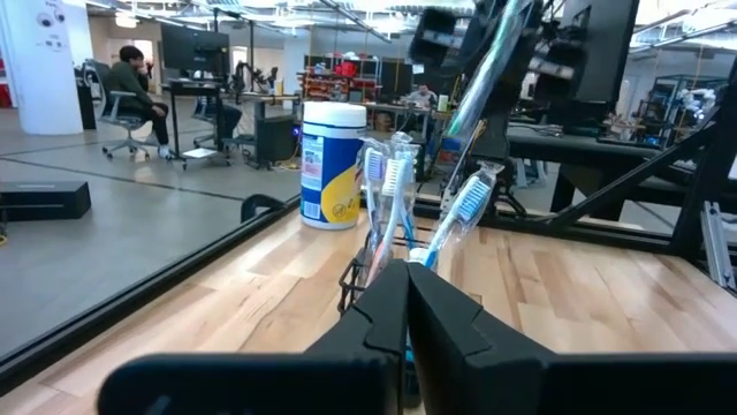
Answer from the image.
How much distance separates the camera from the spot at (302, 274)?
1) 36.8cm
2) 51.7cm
1
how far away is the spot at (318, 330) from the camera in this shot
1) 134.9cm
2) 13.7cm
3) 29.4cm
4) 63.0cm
3
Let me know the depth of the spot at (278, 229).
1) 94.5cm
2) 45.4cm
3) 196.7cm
2
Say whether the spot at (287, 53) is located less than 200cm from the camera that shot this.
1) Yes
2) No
2
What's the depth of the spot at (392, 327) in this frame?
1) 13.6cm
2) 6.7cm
2
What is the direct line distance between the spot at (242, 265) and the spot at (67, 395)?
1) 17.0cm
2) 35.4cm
1
